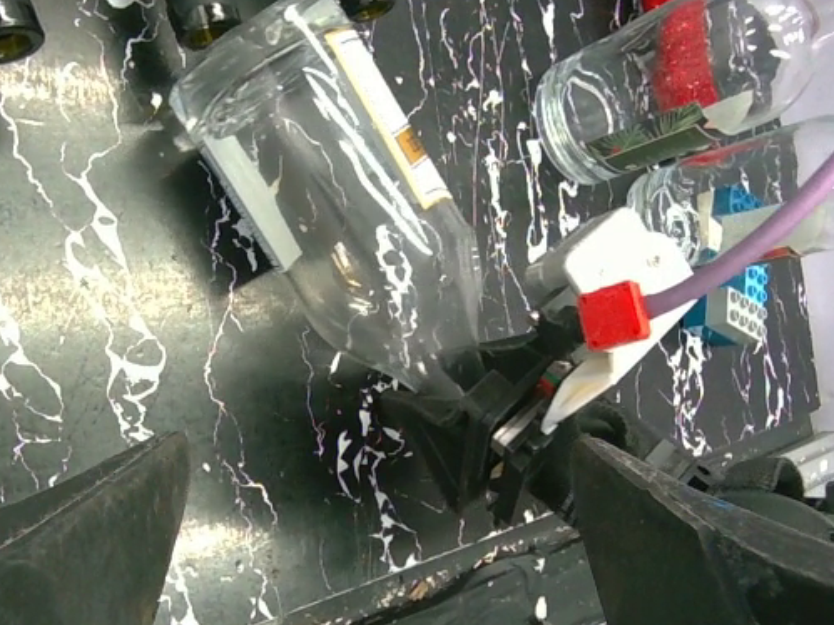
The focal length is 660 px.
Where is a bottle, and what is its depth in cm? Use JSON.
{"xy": [289, 111], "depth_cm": 25.8}
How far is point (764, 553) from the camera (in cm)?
8.1
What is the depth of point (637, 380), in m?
0.521
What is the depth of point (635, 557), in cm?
11.3
